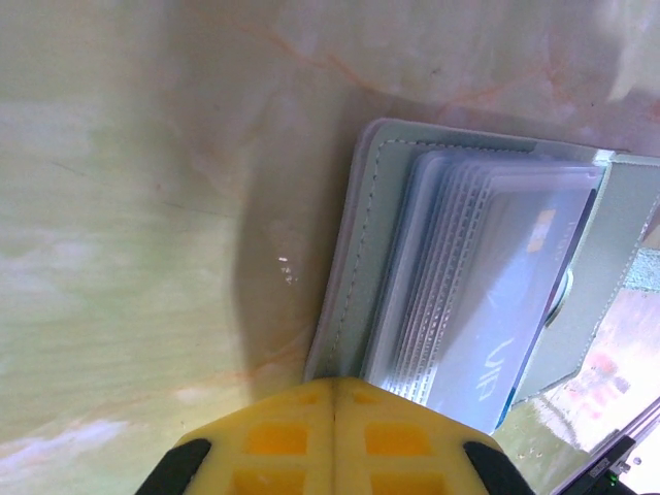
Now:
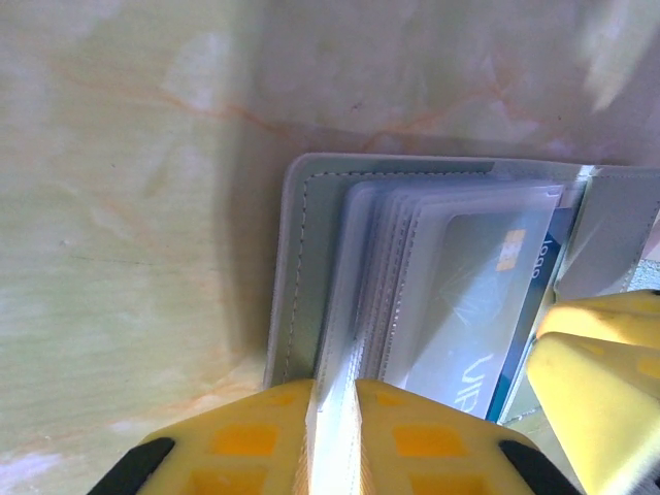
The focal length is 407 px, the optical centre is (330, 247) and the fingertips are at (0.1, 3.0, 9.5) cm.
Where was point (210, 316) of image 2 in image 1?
[284, 279]
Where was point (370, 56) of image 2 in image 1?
[453, 21]
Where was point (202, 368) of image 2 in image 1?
[269, 335]
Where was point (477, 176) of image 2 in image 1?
[522, 155]
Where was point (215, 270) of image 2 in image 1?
[293, 230]
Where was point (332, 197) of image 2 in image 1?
[401, 166]
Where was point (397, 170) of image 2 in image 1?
[457, 143]
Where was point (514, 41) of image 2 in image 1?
[568, 24]
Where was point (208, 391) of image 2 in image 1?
[271, 359]
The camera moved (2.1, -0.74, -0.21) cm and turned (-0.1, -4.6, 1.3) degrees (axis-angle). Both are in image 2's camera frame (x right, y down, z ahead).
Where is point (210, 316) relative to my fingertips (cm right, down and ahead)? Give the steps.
Same point in image 1: (284, 279)
Lens distortion: small
Without the rotation = (284, 279) rotated by (0.1, 4.6, -1.3) degrees = (318, 279)
Parallax in x = 318 - 210 = 108 px
Pixels from centre = 318 - 330 = -12 px
Depth = (focal length · move right - pixels from centre · move ahead) / parallax = (407 · 2.1 - (-12) · (-0.21)) / 108 = (854.7 - 2.52) / 108 = 852.18 / 108 = 7.9 cm
Right of the camera = (x - centre x) · depth / focal length = (210 - 330) · 7.9 / 407 = -2.3 cm
Down from the camera = (y - centre y) · depth / focal length = (316 - 247) · 7.9 / 407 = 1.3 cm
From the fingertips = (right, down, depth) - fingertips = (-2.3, 1.3, 7.9) - (0.1, 3.0, 9.5) = (-2.4, -1.7, -1.6) cm
Between the fingers? no
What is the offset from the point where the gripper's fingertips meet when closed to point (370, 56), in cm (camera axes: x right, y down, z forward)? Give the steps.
Same point in image 1: (453, 21)
Lens distortion: small
Without the rotation = (453, 21) rotated by (0.1, 4.6, -1.3) degrees = (484, 11)
Parallax in x = 484 - 370 = 114 px
Pixels from centre = 484 - 330 = 154 px
Depth = (focal length · move right - pixels from centre · move ahead) / parallax = (407 · 2.1 - 154 · (-0.21)) / 114 = (854.7 - (-32.34)) / 114 = 887.04 / 114 = 7.8 cm
Right of the camera = (x - centre x) · depth / focal length = (370 - 330) · 7.8 / 407 = 0.8 cm
Down from the camera = (y - centre y) · depth / focal length = (56 - 247) · 7.8 / 407 = -3.7 cm
From the fingertips = (right, down, depth) - fingertips = (0.8, -3.7, 7.8) - (0.1, 3.0, 9.5) = (0.7, -6.7, -1.7) cm
Between the fingers? no
